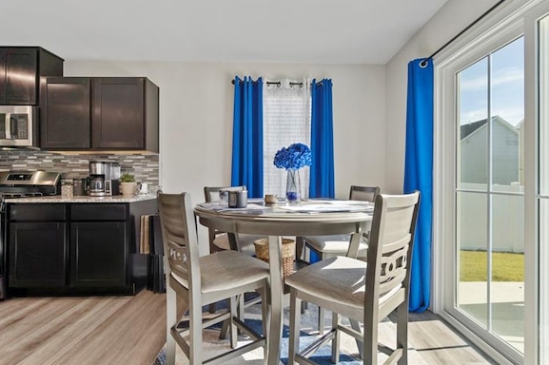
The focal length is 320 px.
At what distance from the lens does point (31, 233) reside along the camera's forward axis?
9.84ft

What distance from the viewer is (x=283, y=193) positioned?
142 inches

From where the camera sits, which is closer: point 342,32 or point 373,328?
point 373,328

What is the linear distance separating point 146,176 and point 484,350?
11.3ft

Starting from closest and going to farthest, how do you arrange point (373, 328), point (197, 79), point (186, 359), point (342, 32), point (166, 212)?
point (373, 328) < point (166, 212) < point (186, 359) < point (342, 32) < point (197, 79)

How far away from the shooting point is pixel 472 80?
7.46 ft

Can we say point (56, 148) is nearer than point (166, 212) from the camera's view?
No

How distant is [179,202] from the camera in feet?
4.77

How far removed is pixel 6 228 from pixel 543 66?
4242 millimetres

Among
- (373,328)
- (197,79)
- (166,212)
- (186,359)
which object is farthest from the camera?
(197,79)

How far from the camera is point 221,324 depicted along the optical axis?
242 cm

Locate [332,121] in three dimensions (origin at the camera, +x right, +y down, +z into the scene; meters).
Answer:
(0.67, -0.70, 3.60)

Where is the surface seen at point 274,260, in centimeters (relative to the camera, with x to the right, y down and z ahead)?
(0, 39, 158)

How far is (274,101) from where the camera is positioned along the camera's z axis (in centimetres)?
360

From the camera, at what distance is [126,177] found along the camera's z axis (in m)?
3.39

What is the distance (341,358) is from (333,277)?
0.80 meters

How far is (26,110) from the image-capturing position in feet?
10.4

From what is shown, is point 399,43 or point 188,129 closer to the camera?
point 399,43

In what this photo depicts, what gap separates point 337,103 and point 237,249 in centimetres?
217

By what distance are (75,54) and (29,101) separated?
0.66 metres

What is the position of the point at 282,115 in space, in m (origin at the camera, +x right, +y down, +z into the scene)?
(0.09, -0.77, 3.60)

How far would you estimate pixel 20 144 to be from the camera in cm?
316

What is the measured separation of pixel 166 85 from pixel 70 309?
95.0 inches
